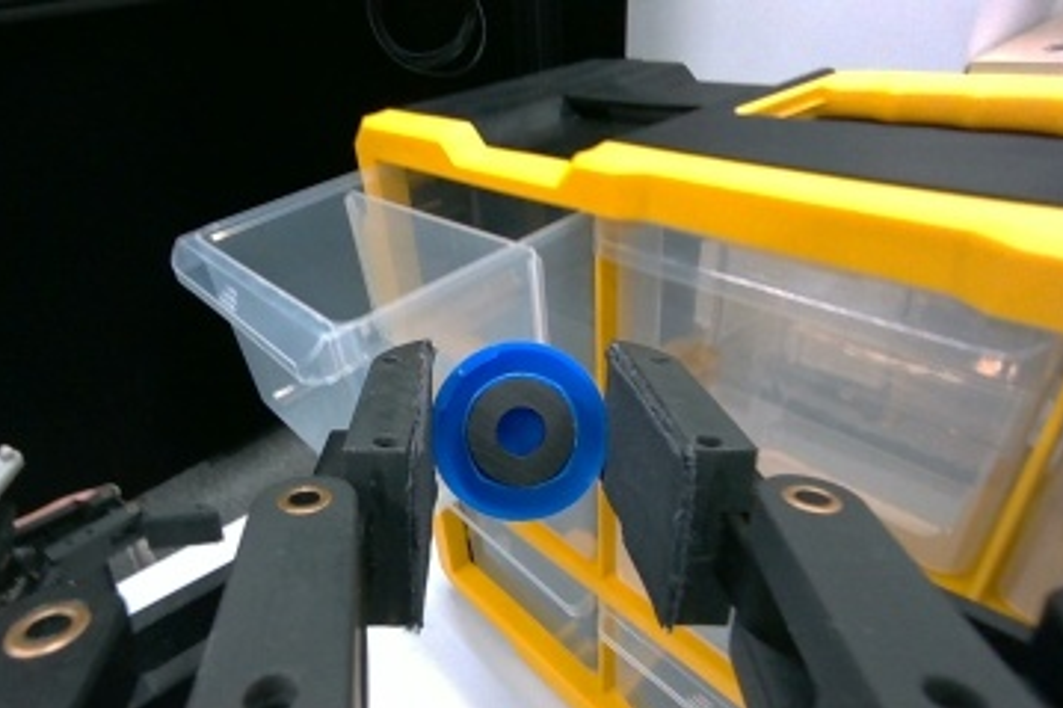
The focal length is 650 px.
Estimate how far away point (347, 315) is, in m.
0.297
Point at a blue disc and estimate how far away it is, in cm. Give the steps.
Pixel: (504, 362)
Edge pixels: (519, 342), (519, 519)
Size in pixels = 519 - 342 = 177 px
True size ~ 2.7 cm
Distance from the camera = focal length * true size / size in pixels = 650 * 2.7 / 177 = 9.9 cm
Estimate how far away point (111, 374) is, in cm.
122.5
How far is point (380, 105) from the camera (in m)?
1.355
